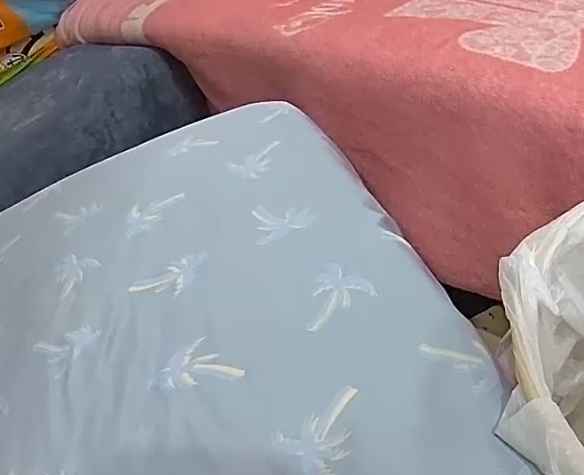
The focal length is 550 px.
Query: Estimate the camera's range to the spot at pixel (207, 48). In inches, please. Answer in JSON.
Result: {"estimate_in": 27.2}
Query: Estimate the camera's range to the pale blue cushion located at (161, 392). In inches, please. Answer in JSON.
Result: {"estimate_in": 11.5}
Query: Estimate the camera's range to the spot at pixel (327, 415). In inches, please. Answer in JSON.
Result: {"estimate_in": 10.1}
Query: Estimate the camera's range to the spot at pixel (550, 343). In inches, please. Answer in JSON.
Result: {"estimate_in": 9.8}
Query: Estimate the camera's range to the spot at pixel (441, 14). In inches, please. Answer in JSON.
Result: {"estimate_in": 20.2}
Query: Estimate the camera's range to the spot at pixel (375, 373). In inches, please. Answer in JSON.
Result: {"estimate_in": 10.6}
